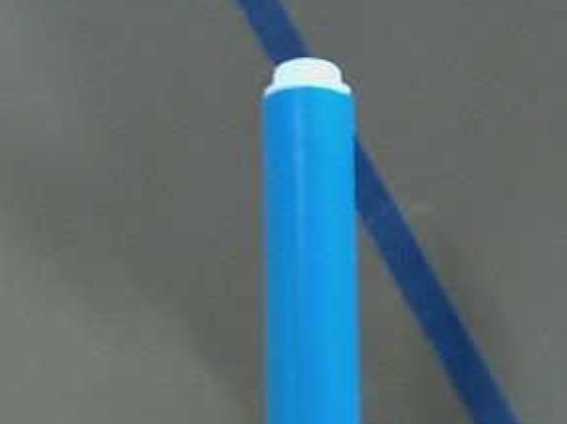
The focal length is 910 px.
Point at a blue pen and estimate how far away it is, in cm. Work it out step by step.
Position in the image: (308, 106)
Edges: (269, 366), (358, 365)
Apparent size = sqrt((358 - 269)^2 + (366 - 365)^2) = 89 px
Real size: about 1.4 cm
Depth = focal length * real size / apparent size = 910 * 1.4 / 89 = 14.3 cm
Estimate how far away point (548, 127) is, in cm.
24.8
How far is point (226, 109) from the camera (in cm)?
25.5
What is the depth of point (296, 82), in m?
0.15
